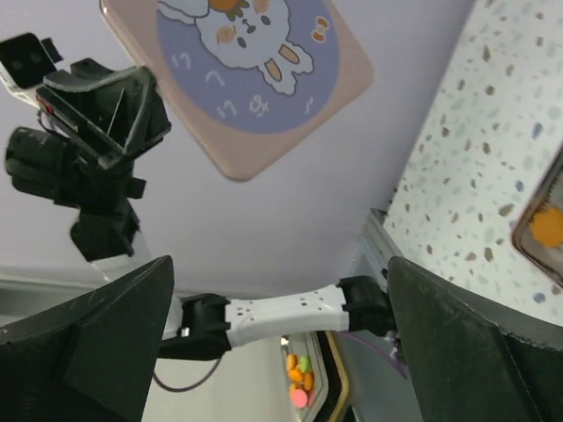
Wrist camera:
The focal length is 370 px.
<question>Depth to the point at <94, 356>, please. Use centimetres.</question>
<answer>8.5 cm</answer>
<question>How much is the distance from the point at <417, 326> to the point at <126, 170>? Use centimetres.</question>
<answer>36.0 cm</answer>
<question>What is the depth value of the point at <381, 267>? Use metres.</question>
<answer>0.797 m</answer>
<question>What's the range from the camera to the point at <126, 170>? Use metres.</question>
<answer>0.397 m</answer>
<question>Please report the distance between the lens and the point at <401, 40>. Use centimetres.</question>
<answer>69.4 cm</answer>
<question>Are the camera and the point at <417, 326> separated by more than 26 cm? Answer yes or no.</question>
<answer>no</answer>
